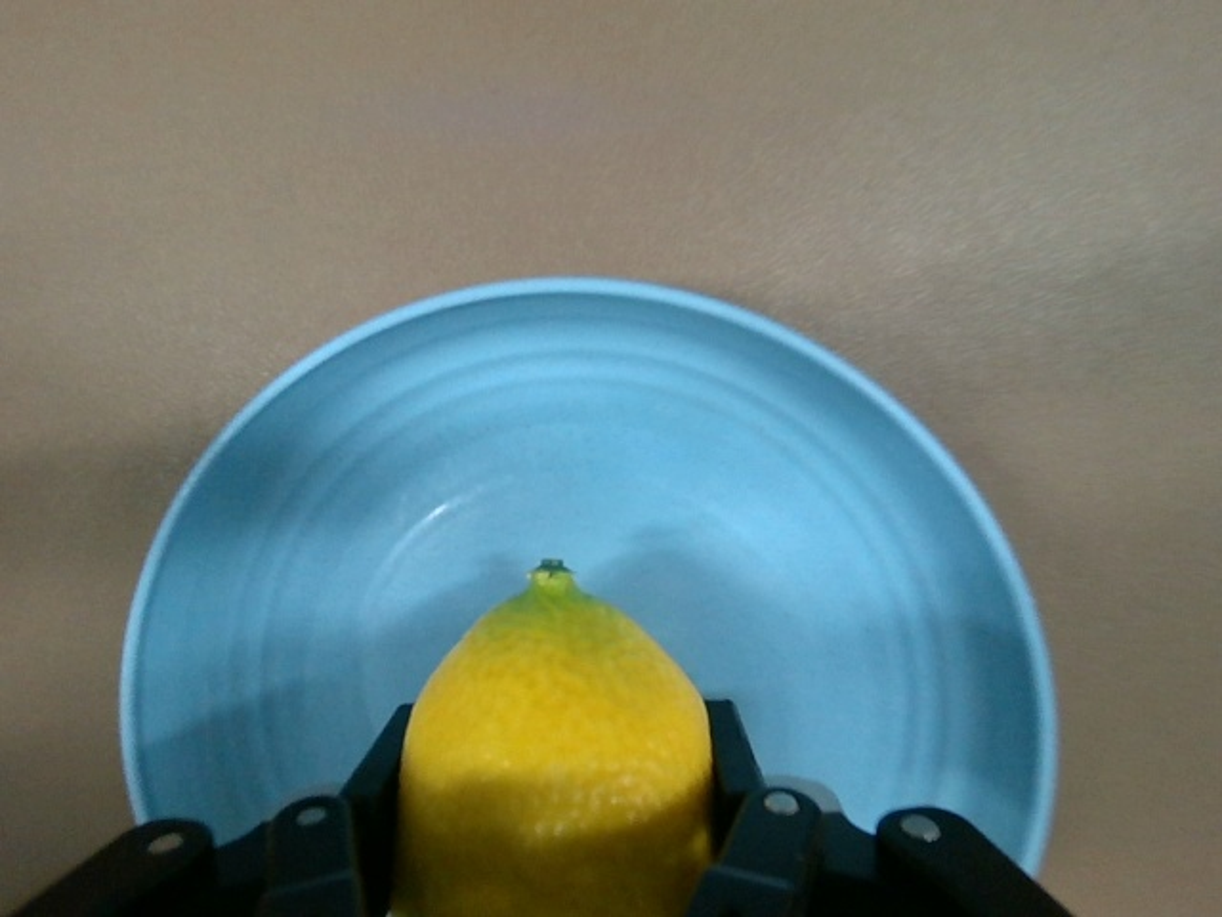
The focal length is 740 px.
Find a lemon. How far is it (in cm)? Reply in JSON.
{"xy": [558, 768], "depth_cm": 11.5}
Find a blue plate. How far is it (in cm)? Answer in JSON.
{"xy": [728, 486], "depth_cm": 16.2}
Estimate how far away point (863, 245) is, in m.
0.164
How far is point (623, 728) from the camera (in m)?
0.121
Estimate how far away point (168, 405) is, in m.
0.180
